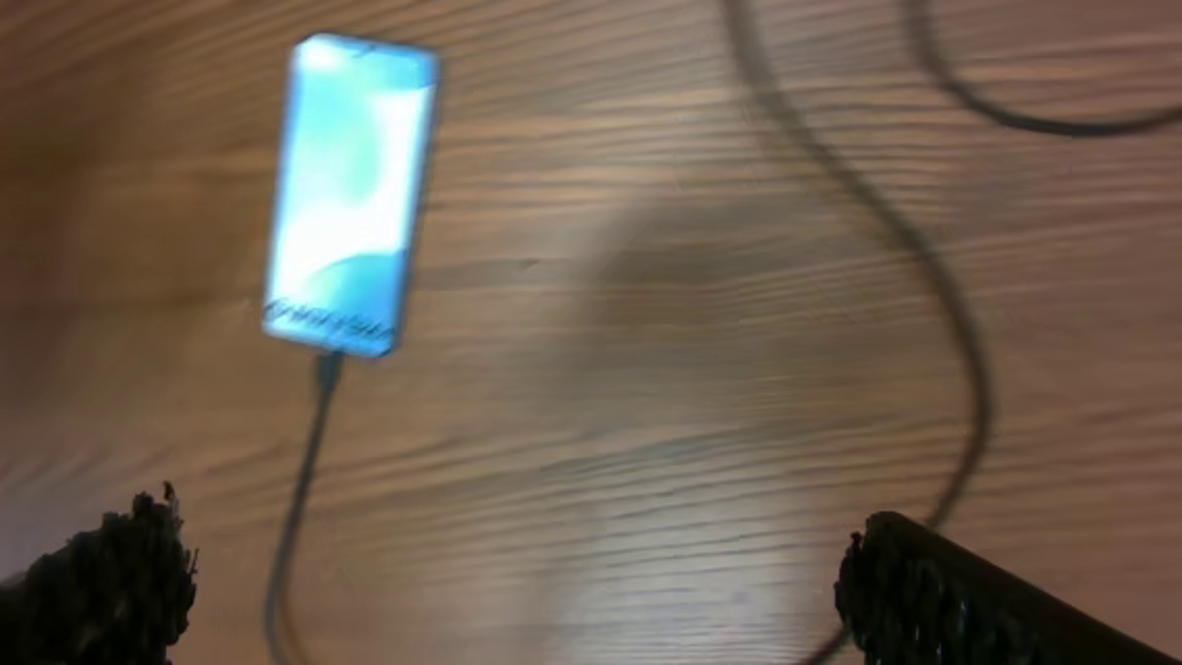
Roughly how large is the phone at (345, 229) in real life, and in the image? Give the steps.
Actual size ~ 16.0 cm
Edges: (332, 350), (368, 40)
Apparent size = sqrt((368 - 332)**2 + (350 - 40)**2) = 312 px
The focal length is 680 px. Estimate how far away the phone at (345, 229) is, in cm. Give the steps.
Distance from the camera = focal length * actual size / apparent size = 680 * 16.0 / 312 = 34.9 cm
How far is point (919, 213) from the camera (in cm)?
30.8
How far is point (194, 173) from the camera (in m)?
0.368
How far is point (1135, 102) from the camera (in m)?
0.287
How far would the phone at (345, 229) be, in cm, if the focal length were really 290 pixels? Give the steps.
Distance from the camera = focal length * actual size / apparent size = 290 * 16.0 / 312 = 14.9 cm
